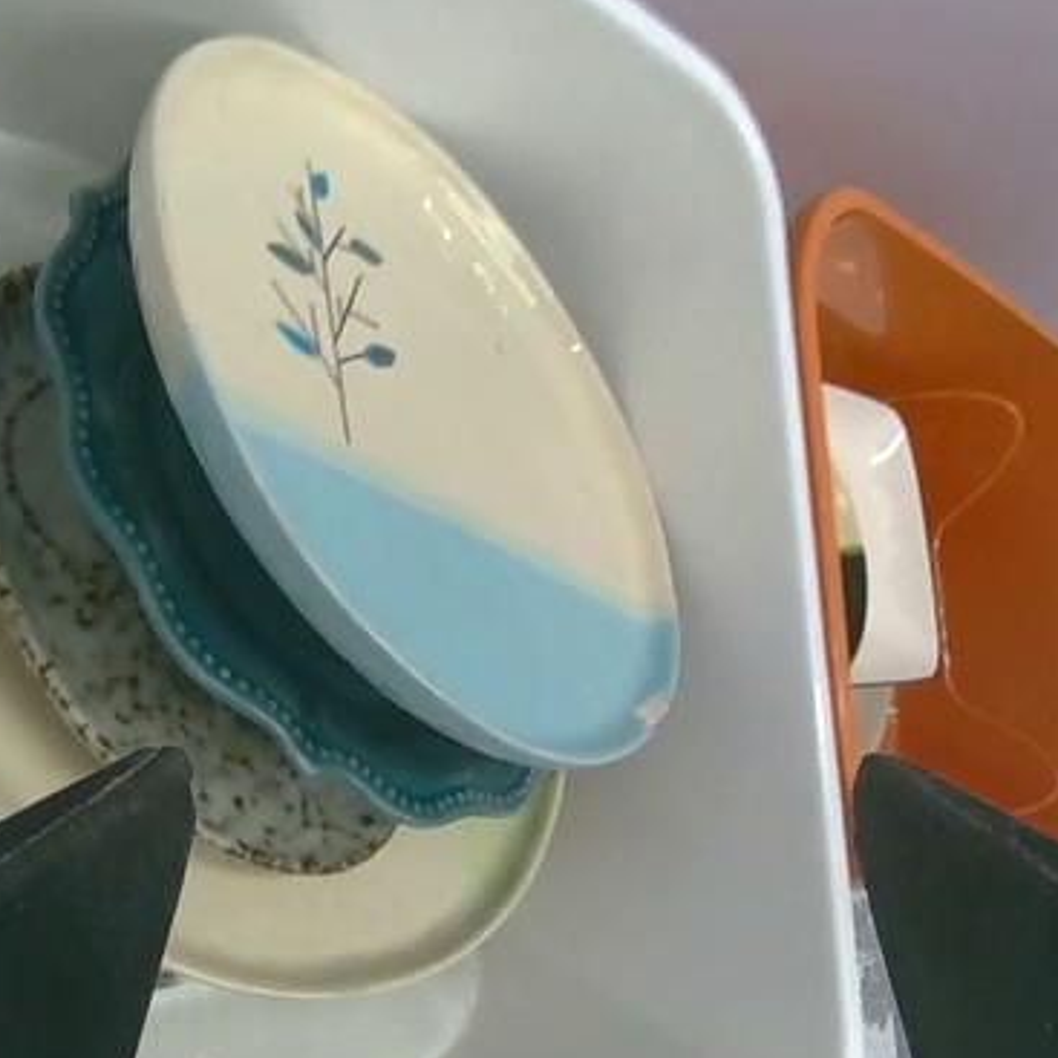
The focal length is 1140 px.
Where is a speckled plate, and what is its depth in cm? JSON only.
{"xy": [64, 595], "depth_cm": 26.2}
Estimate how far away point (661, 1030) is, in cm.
37.6
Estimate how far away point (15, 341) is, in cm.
27.7
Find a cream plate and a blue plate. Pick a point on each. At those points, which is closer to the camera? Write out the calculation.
Cream plate: at (410, 430), depth ≈ 28.4 cm
Blue plate: at (217, 609), depth ≈ 25.0 cm
Comparison: 25.0 < 28.4
Closer: blue plate
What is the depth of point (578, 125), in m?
0.351
